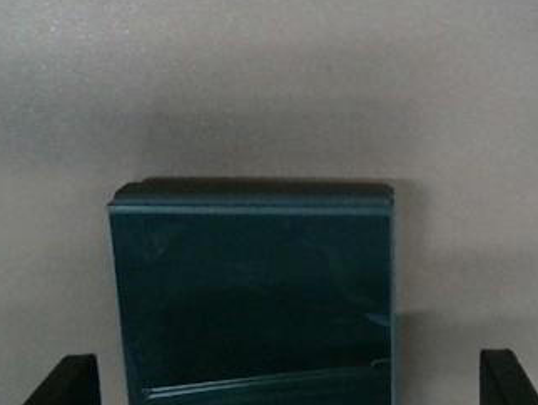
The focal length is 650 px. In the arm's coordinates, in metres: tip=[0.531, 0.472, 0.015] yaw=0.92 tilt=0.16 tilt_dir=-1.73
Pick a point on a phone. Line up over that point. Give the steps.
Phone: pixel (254, 335)
Spot straight below the gripper: (291, 359)
Gap right in the image ≈ -0.009 m
Gap up in the image ≈ 0.006 m
Image right, in the arm's axes = (cos(yaw), sin(yaw)) = (cos(0.92), sin(0.92)) = (0.606, 0.796)
Image up, in the arm's axes = (-sin(yaw), cos(yaw)) = (-0.796, 0.606)
Move = gap right × image right + gap up × image up = -0.009 × (0.606, 0.796) + 0.006 × (-0.796, 0.606) = (-0.010, -0.004) m
Goal = tip + move = (0.531, 0.472) + (-0.010, -0.004) = (0.521, 0.468) m
Distance to move = √((-0.010)² + (-0.004)²) = 0.011 m
Lined up before moving (within 0.02 m)? 0.011 < 0.02, so yes
